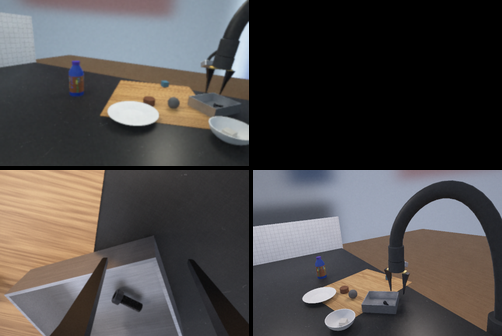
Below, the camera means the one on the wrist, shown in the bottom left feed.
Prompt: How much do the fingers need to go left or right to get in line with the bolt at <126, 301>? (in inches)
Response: 0.8 inches to the left

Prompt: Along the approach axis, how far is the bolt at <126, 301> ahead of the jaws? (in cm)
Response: 1.8 centimetres

